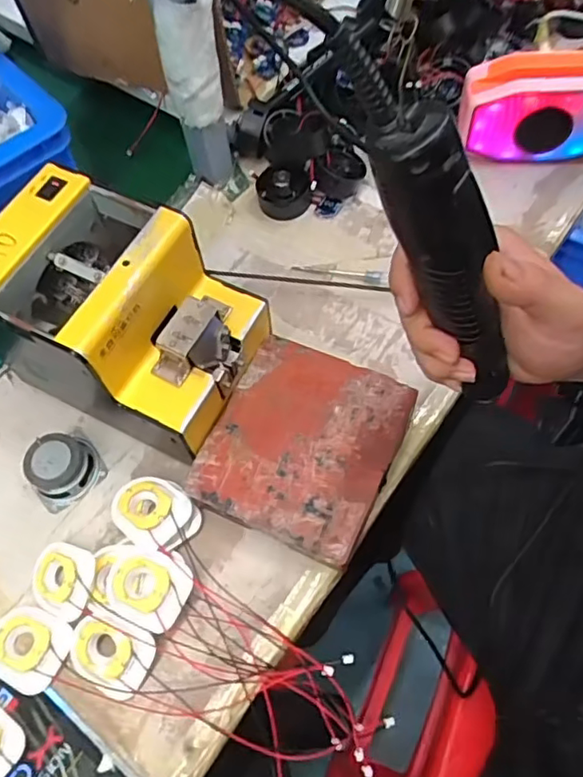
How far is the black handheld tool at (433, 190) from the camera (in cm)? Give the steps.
Opposite edges: (351, 26), (491, 400)
Actual span across the view ≈ 19.2 cm
Apparent span = √((491 − 351)² + (400 − 26)²) = 399 px
Focal length ≈ 580 px
Depth = focal length × actual span / apparent span = 580 × 19.2 / 399 = 27.9 cm
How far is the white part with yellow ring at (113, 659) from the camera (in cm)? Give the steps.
Opposite edges: (70, 648), (149, 671)
Actual span across the view ≈ 5.6 cm
Apparent span = √((149 − 70)² + (671 − 648)²) = 82 px
Depth = focal length × actual span / apparent span = 580 × 5.6 / 82 = 39.6 cm
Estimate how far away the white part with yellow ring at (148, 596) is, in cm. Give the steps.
Opposite edges: (110, 569), (183, 606)
Actual span across the view ≈ 5.8 cm
Apparent span = √((183 − 110)² + (606 − 569)²) = 82 px
Depth = focal length × actual span / apparent span = 580 × 5.8 / 82 = 41.0 cm
